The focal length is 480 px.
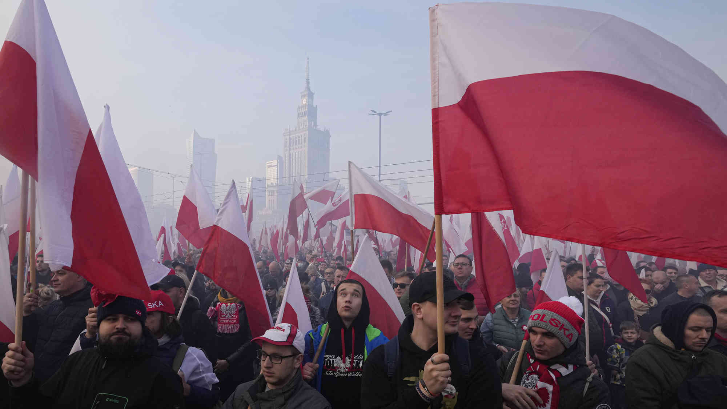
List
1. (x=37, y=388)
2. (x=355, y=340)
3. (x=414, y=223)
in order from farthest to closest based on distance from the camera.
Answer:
(x=414, y=223), (x=355, y=340), (x=37, y=388)

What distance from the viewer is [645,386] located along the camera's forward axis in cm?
328

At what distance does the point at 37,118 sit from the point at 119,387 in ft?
5.95

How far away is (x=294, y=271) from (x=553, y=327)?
9.76ft

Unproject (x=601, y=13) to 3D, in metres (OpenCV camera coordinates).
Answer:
(1.35, -1.08, 2.71)

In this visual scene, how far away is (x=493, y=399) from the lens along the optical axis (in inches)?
104

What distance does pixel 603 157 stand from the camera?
2.41 metres

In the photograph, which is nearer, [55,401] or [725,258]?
[725,258]

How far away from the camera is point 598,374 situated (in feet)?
14.3

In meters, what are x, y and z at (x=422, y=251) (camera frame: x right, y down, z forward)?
(1.06, 0.85, 8.56)

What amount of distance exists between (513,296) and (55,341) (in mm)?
4676

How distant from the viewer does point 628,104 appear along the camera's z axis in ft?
8.19

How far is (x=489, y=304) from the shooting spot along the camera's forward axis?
15.2 ft

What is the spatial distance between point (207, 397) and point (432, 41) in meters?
3.16

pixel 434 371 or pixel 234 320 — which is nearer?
pixel 434 371

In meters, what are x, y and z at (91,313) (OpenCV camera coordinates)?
(-2.09, 0.84, 3.69)

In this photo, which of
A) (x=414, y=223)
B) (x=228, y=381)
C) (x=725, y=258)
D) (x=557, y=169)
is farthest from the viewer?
(x=414, y=223)

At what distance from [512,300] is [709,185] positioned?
3600mm

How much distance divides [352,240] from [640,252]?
448 centimetres

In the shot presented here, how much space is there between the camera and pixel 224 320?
5.96m

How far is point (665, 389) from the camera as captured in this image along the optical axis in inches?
128

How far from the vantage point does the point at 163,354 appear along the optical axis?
12.6 ft
